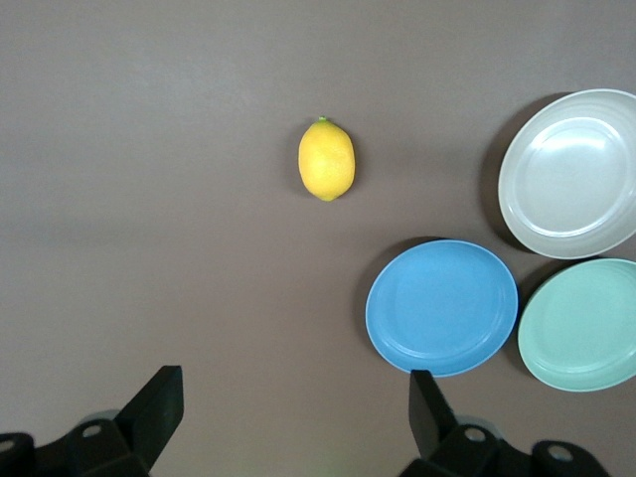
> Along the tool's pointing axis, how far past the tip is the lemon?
The lemon: 26.3 centimetres.
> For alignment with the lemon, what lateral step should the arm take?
Estimate: 1.6 centimetres right.
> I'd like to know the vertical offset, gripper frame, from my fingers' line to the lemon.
Looks like 12.7 centimetres up.
